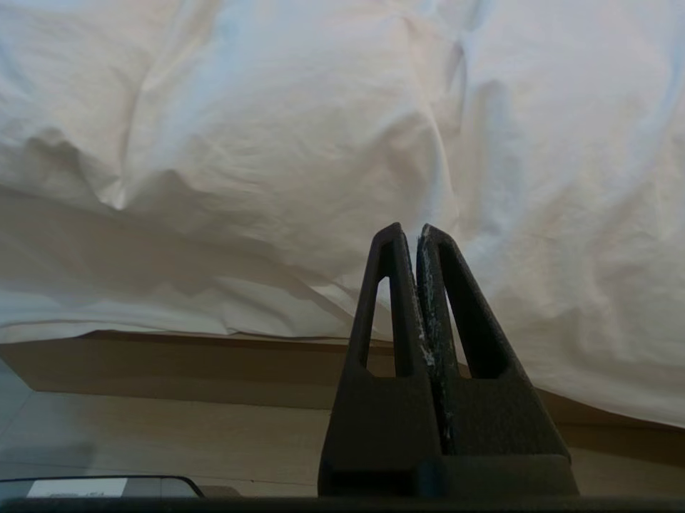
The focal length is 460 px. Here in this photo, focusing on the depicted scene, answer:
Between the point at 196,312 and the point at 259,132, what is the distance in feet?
0.94

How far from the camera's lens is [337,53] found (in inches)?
12.93

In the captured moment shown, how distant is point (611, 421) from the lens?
676 mm

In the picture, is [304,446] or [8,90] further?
[304,446]

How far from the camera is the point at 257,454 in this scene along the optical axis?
29.58 inches

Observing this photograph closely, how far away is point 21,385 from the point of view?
0.88 m

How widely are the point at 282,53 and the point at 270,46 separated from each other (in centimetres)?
1.4

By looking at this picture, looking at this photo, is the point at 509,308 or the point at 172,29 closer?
the point at 509,308

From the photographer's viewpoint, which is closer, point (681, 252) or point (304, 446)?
point (681, 252)

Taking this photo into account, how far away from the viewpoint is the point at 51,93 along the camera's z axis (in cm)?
37.5

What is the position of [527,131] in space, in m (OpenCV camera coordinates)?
(0.134, -0.091, 0.322)

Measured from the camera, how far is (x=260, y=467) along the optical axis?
2.418 feet

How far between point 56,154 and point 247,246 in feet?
0.54

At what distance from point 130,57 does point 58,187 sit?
12.3 centimetres

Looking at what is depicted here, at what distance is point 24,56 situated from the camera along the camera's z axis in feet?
1.27

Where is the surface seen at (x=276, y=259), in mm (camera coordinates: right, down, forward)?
(-52, 3, 372)

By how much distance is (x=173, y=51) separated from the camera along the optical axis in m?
0.40
